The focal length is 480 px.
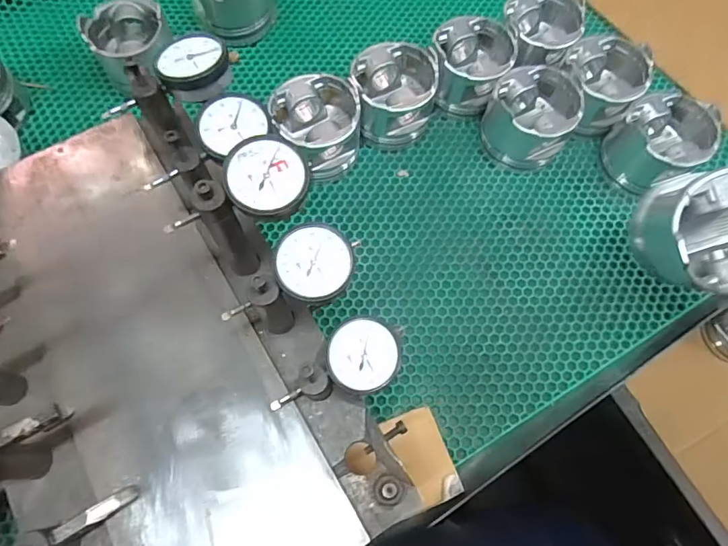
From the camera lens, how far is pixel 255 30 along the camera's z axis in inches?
26.84

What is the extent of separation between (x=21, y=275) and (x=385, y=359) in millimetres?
317

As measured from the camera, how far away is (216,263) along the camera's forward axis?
0.41 m

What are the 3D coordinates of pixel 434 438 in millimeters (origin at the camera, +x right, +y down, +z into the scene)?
(68, 159, 465)

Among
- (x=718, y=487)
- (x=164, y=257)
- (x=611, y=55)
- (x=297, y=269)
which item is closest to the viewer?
(x=297, y=269)

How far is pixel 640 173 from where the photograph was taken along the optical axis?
585mm

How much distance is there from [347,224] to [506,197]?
204 millimetres

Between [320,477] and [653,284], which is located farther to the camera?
[653,284]

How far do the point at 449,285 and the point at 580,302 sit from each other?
0.15 metres

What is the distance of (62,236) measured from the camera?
0.42m

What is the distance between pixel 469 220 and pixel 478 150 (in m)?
0.11

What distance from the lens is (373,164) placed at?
0.61 m

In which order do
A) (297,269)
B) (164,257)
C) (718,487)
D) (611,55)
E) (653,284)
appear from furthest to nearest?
1. (718,487)
2. (611,55)
3. (653,284)
4. (164,257)
5. (297,269)

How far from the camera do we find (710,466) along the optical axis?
0.86 meters

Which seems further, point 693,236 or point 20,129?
point 20,129

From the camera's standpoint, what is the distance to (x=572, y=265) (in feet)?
1.88

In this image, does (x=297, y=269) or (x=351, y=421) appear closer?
(x=297, y=269)

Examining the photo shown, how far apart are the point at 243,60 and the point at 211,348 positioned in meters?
0.47

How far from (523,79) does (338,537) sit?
1.731 feet

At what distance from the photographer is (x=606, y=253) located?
1.915 ft

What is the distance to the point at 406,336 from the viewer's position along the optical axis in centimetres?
52.4

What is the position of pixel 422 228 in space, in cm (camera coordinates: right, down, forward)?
(7.1, -5.3, 58.0)

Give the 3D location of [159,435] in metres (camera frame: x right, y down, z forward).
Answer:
(-0.151, 0.120, 0.355)
